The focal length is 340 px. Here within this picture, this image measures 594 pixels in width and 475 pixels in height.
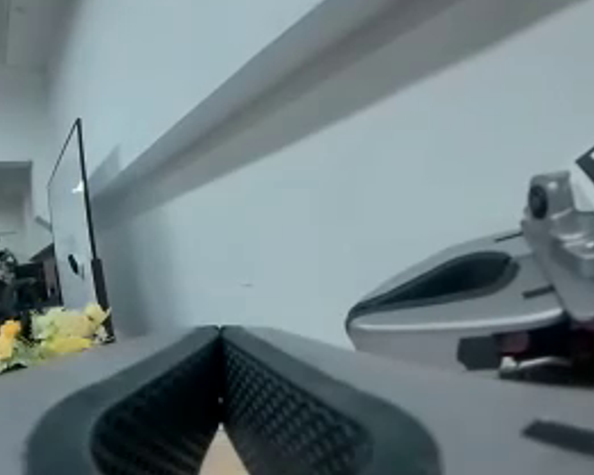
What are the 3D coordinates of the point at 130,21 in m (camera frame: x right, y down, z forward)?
(-0.596, -0.793, 0.999)

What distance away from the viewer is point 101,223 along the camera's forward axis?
2.047 meters

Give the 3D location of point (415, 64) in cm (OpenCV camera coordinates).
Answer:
(22.9, -30.2, 57.9)

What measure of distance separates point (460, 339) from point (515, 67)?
1.697ft

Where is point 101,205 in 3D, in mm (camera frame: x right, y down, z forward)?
(-1215, -161, 1926)

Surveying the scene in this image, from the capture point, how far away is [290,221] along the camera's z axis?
0.880 m

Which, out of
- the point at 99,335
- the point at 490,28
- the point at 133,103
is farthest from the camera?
the point at 133,103

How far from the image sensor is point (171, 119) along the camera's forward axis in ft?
2.894

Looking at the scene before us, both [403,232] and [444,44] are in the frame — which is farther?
[403,232]

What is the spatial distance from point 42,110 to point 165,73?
2498 mm

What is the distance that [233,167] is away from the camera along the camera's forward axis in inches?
38.78

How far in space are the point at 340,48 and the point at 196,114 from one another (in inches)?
16.54

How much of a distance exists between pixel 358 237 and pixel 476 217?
9.75 inches

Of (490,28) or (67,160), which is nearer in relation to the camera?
(490,28)

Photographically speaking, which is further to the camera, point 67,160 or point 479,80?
point 67,160

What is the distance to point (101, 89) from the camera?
1305mm

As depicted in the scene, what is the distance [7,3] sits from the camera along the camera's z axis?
1458 millimetres

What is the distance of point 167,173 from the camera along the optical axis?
127.7 centimetres

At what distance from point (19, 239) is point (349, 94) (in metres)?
5.461

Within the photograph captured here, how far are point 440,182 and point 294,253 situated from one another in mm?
405

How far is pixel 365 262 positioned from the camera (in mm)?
759

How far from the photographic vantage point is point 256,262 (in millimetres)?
1006

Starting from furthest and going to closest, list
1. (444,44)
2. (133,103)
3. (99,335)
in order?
(133,103), (99,335), (444,44)
